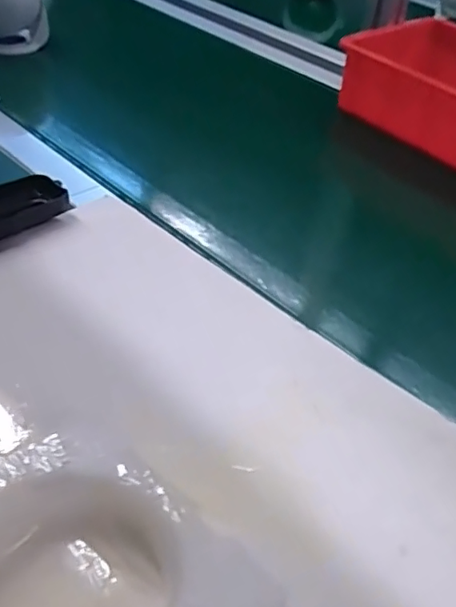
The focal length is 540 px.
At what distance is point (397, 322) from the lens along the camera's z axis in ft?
3.802

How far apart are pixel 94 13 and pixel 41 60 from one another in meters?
0.114

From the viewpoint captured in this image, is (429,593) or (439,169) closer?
(429,593)

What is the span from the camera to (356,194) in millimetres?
1019

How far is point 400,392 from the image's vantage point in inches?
14.53

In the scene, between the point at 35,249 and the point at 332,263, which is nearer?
the point at 35,249

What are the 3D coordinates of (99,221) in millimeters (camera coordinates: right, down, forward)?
(-116, -74, 498)

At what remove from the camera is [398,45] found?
2.119 feet

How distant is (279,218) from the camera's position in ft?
3.599

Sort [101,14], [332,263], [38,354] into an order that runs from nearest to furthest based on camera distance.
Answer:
[38,354], [101,14], [332,263]

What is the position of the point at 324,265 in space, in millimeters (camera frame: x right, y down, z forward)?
(205, -81, 1131)

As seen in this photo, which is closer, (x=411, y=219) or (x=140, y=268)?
(x=140, y=268)

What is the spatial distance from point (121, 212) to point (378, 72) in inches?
14.48

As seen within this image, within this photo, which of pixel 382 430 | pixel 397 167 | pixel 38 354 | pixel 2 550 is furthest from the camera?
pixel 397 167

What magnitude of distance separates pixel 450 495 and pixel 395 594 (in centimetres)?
6.9

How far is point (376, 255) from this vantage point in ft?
3.604

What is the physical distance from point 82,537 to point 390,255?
0.934 meters

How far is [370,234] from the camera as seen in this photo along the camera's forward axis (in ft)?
3.520

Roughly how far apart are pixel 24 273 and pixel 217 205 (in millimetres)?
687

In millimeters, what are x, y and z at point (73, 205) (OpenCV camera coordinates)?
(-138, -87, 493)

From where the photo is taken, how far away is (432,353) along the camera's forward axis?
3.791 ft

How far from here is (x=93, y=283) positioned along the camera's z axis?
46.3 cm

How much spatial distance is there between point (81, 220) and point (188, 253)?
0.104 m
